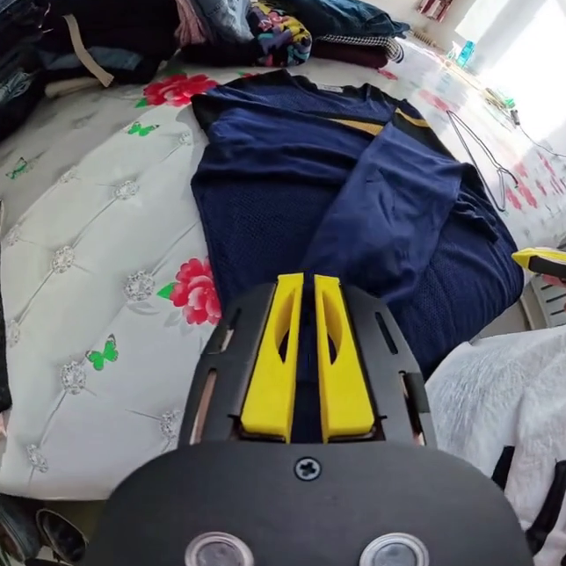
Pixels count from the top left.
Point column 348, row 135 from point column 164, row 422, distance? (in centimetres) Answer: Somewhere around 48.4 centimeters.
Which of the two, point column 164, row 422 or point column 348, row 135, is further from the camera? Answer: Point column 348, row 135, it's more distant.
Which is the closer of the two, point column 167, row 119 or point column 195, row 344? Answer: The closer one is point column 195, row 344.
